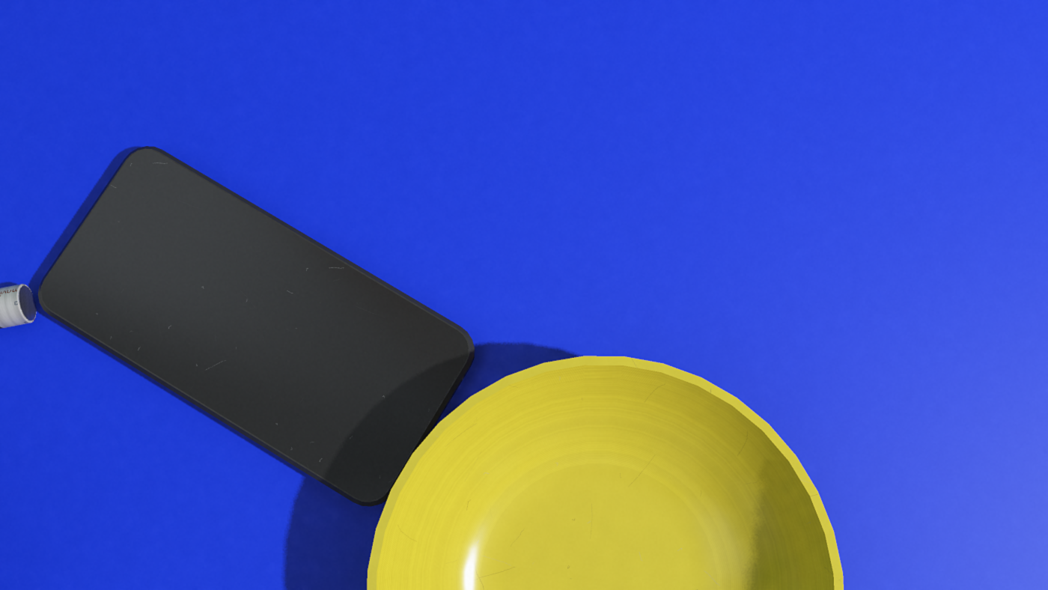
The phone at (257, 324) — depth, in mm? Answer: Approximately 377 mm
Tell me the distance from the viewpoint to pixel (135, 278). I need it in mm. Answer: Approximately 380 mm
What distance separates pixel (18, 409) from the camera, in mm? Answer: Approximately 380 mm
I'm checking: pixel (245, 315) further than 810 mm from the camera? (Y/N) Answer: N
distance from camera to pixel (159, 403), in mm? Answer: Approximately 381 mm
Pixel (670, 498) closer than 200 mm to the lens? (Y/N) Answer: N
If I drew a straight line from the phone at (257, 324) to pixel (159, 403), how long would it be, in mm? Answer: Approximately 46 mm
